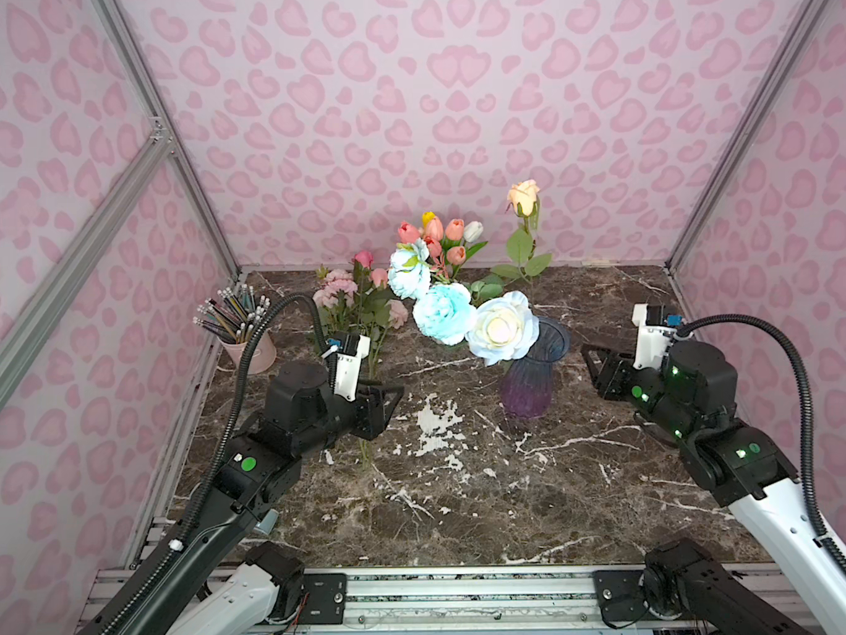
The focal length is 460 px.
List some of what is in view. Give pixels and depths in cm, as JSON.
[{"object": "pink carnation flower", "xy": [340, 280], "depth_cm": 107.9}, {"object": "pink tulip bunch", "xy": [449, 246], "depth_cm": 83.3}, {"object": "peach rose stem", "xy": [523, 197], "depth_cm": 73.9}, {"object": "teal carnation flower", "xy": [445, 311], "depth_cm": 55.4}, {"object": "white cream rose", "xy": [502, 330], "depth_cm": 55.3}, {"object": "purple glass vase", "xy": [529, 403], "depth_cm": 95.7}]
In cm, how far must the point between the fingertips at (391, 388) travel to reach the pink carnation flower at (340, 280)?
42.6
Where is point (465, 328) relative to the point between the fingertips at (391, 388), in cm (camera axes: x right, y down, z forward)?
10.4, -10.1, -15.8
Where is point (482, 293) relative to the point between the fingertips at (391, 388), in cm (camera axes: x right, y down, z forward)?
12.9, -14.6, -12.0
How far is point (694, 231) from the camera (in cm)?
115.4
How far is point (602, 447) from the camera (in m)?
0.915
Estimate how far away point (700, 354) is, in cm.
53.5
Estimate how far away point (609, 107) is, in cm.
95.1
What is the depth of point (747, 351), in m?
1.014
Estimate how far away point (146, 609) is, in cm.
41.9
